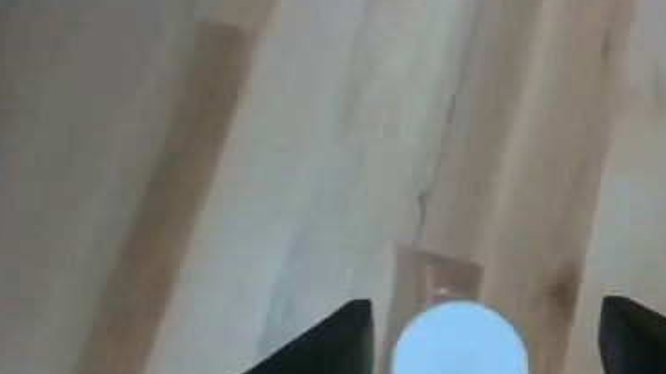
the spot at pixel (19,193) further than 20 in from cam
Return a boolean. false
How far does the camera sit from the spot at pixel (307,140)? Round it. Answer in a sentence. The depth at the spot at pixel (307,140) is 11 in.
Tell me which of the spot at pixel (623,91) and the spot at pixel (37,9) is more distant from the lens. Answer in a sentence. Checking the spot at pixel (623,91) against the spot at pixel (37,9), the farther from the camera turns out to be the spot at pixel (37,9).
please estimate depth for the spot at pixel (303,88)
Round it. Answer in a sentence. The distance from the camera to the spot at pixel (303,88) is 11 in.
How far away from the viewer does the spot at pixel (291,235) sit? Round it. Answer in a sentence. The depth at the spot at pixel (291,235) is 11 in.
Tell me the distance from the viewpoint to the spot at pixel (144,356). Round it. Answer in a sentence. Looking through the camera, the spot at pixel (144,356) is about 10 in away.
